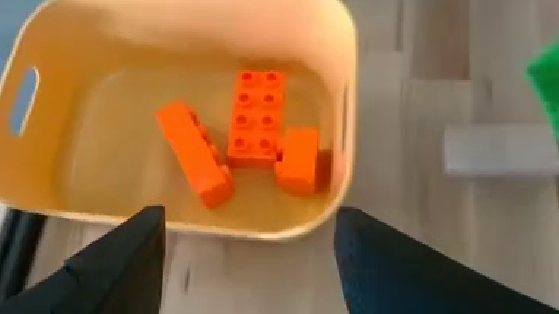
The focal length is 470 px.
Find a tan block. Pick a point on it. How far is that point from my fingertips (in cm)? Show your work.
Where the fingertips would meet: pixel (259, 231), depth ≈ 11.0 cm
Tan block: pixel (499, 151), depth ≈ 28.9 cm
Ahead = object depth - fingertip depth = 28.9 - 11.0 = 17.9 cm
Right of the fingertips ≈ 16.5 cm
Down from the fingertips ≈ -1.8 cm
Straight-line distance = √(ahead² + right² + down²) = √(17.9² + 16.5² + (-1.8)²) = 24.4 cm
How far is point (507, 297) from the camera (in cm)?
6.6
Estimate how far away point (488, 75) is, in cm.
31.2
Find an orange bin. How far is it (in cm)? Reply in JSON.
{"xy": [181, 101], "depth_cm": 30.9}
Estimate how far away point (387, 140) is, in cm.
30.7
